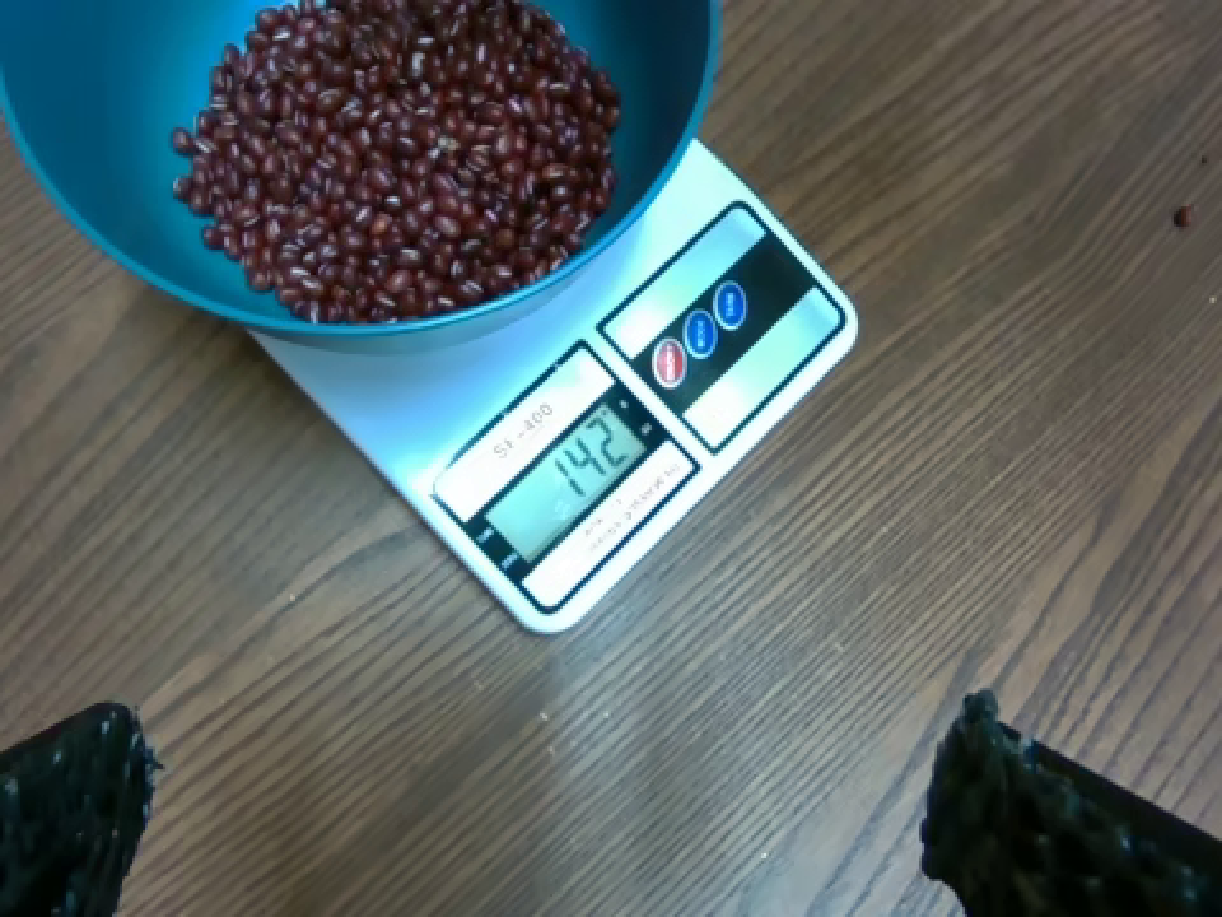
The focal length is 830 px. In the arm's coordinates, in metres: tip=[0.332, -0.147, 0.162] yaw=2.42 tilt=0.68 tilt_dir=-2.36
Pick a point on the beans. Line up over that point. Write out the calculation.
Beans: at (400, 154)
Where the gripper would land: (521, 687)
Error right in the image ≈ -0.037 m
Error up in the image ≈ 0.147 m
Image right, in the arm's axes = (cos(yaw), sin(yaw)) = (cos(2.42), sin(2.42)) = (-0.751, 0.661)
Image up, in the arm's axes = (-sin(yaw), cos(yaw)) = (-0.661, -0.751)
Move = error right * image right + error up * image up = -0.037 * (-0.751, 0.661) + 0.147 * (-0.661, -0.751) = (-0.069, -0.135) m
Target = tip + move = (0.332, -0.147) + (-0.069, -0.135) = (0.263, -0.282) m
Length of the move = sqrt((-0.069)^2 + (-0.135)^2) = 0.152 m
Lined up already (within 0.02 m)? 0.152 >= 0.02, so no
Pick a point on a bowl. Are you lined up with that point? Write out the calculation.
Bowl: at (92, 177)
Where the gripper would land: (521, 687)
Error right in the image ≈ -0.108 m
Error up in the image ≈ 0.123 m
Image right, in the arm's axes = (cos(yaw), sin(yaw)) = (cos(2.42), sin(2.42)) = (-0.751, 0.661)
Image up, in the arm's axes = (-sin(yaw), cos(yaw)) = (-0.661, -0.751)
Move = error right * image right + error up * image up = -0.108 * (-0.751, 0.661) + 0.123 * (-0.661, -0.751) = (0.000, -0.164) m
Target = tip + move = (0.332, -0.147) + (0.000, -0.164) = (0.332, -0.311) m
Length of the move = sqrt(0.000^2 + (-0.164)^2) = 0.164 m
Lined up (within 0.02 m)? 0.164 >= 0.02, so no
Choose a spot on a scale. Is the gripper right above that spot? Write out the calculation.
Scale: at (780, 357)
Where the gripper would land: (521, 687)
Error right in the image ≈ 0.083 m
Error up in the image ≈ 0.105 m
Image right, in the arm's axes = (cos(yaw), sin(yaw)) = (cos(2.42), sin(2.42)) = (-0.751, 0.661)
Image up, in the arm's axes = (-sin(yaw), cos(yaw)) = (-0.661, -0.751)
Move = error right * image right + error up * image up = 0.083 * (-0.751, 0.661) + 0.105 * (-0.661, -0.751) = (-0.132, -0.024) m
Target = tip + move = (0.332, -0.147) + (-0.132, -0.024) = (0.200, -0.171) m
Length of the move = sqrt((-0.132)^2 + (-0.024)^2) = 0.134 m
Lined up (within 0.02 m)? 0.134 >= 0.02, so no
